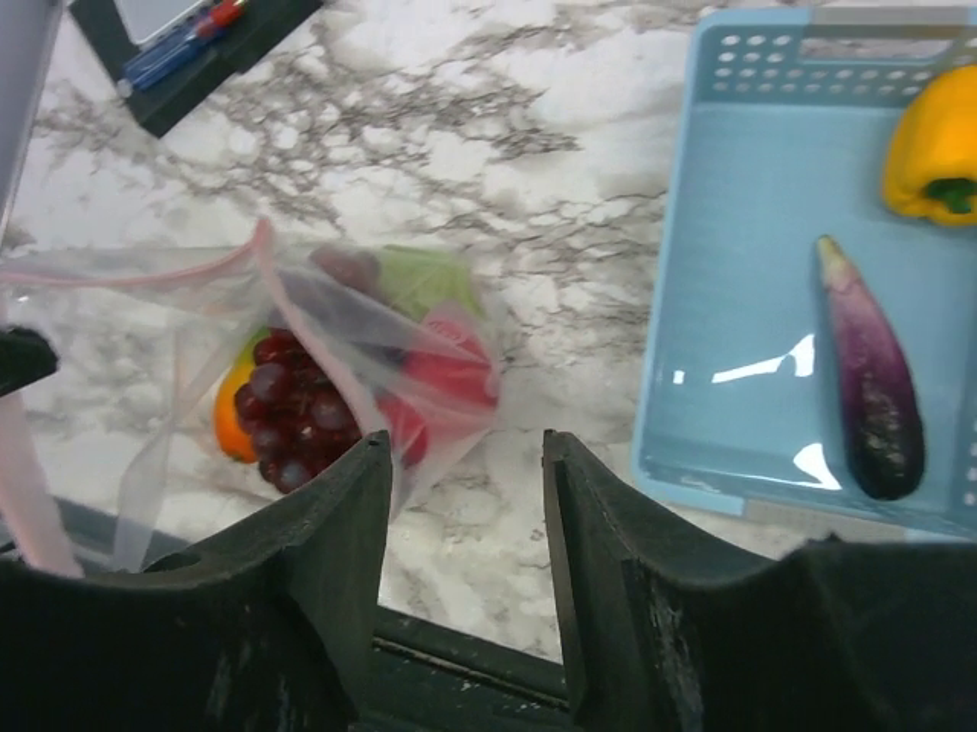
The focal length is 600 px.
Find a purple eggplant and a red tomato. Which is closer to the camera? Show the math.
Purple eggplant: pixel (870, 366), depth ≈ 36.1 cm
Red tomato: pixel (451, 366), depth ≈ 31.5 cm
Comparison: 31.5 < 36.1
Closer: red tomato
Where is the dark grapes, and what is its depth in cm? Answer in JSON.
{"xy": [290, 389], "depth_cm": 29.3}
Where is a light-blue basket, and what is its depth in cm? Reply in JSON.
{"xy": [733, 227], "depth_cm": 42.2}
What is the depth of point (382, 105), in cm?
50.2
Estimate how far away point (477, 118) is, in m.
0.481
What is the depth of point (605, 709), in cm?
8.2
